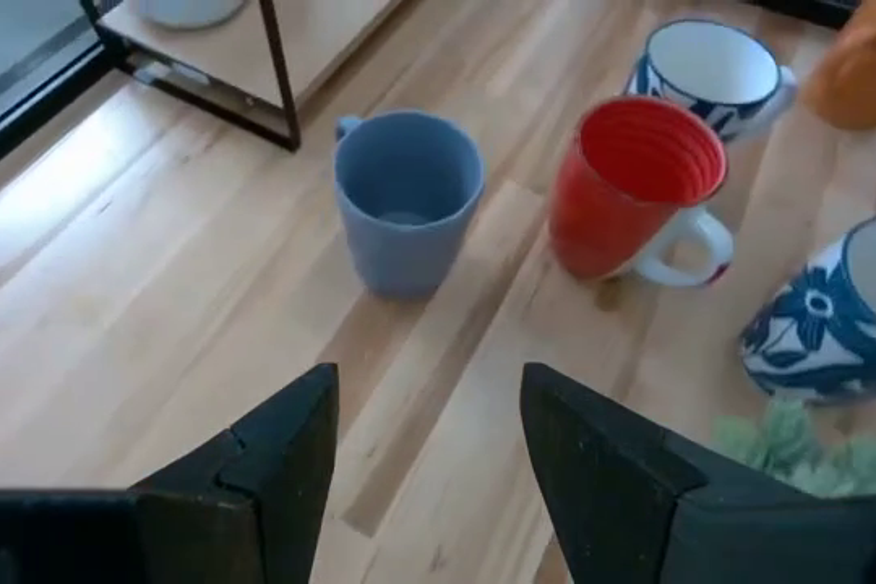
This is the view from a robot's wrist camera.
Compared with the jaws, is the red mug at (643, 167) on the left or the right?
Right.

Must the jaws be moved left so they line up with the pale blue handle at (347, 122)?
Yes.

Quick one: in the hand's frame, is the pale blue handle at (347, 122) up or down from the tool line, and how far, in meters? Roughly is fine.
Up 0.05 meters.

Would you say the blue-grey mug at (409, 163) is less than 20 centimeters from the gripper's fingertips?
No.

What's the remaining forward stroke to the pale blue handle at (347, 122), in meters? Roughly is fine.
0.26 meters.

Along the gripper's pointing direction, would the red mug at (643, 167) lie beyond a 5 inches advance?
Yes.

